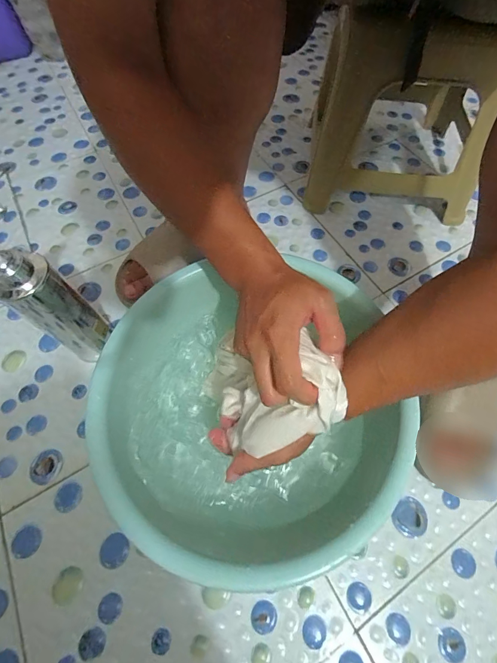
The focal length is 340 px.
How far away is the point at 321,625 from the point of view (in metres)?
0.40

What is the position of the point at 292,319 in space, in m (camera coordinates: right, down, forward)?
(0.037, -0.013, 0.284)

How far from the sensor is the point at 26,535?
452mm

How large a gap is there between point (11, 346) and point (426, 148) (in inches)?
34.68

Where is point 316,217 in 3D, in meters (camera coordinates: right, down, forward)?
(0.130, -0.220, 0.623)

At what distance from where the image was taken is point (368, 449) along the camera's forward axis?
0.41 metres

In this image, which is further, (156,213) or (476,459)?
(156,213)

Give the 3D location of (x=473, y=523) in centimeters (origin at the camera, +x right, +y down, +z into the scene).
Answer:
(27.2, 22.4, 42.7)

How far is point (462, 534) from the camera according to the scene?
42.2cm

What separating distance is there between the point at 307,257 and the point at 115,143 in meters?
0.37

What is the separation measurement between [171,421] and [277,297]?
255 mm

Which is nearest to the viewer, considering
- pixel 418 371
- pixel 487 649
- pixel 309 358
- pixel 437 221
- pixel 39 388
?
pixel 418 371

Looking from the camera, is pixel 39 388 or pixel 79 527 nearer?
pixel 79 527

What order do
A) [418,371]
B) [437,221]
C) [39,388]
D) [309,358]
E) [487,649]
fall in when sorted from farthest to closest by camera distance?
1. [437,221]
2. [39,388]
3. [487,649]
4. [309,358]
5. [418,371]

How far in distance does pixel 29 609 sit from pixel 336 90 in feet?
2.46

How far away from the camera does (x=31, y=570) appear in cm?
43.8

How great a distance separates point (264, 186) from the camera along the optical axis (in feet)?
2.20

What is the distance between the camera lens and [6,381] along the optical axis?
52.8 centimetres

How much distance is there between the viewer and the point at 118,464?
370 mm

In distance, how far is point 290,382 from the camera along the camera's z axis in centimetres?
27.2

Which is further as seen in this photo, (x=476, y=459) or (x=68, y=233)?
(x=68, y=233)

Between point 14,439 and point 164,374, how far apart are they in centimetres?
21.6

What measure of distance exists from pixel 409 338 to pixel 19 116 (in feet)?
3.21
